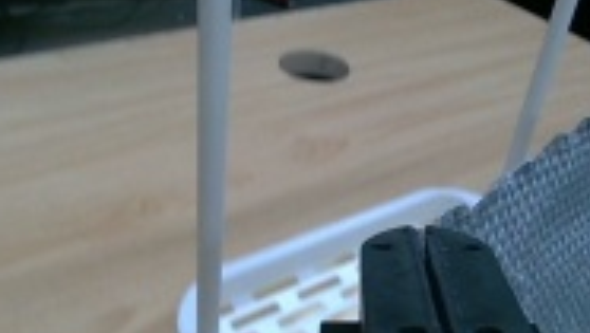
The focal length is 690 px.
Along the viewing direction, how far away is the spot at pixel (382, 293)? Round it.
About 9 cm.
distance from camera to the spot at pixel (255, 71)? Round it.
Depth: 47 cm.
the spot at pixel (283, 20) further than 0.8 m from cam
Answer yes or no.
No.
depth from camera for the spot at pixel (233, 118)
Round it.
Around 42 cm.
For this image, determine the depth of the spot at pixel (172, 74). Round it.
Estimated at 46 cm.
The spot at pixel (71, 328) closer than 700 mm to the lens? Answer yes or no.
Yes.
